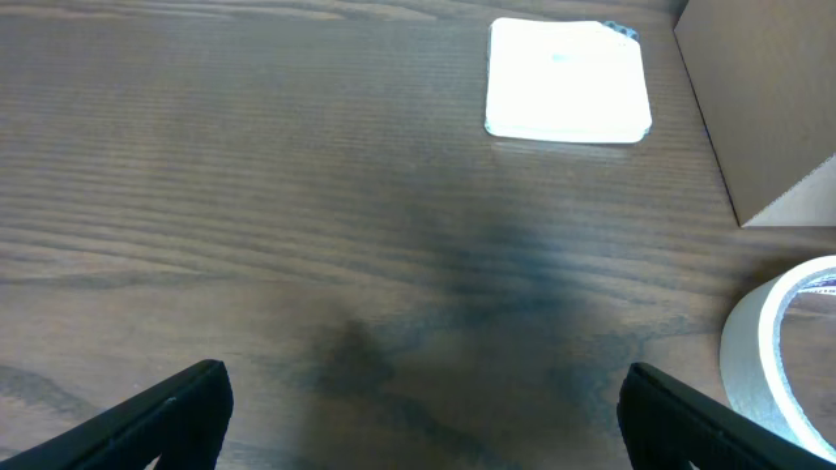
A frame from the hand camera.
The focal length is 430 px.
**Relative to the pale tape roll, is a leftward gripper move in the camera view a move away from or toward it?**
Away from

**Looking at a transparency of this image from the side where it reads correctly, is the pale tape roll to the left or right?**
Right

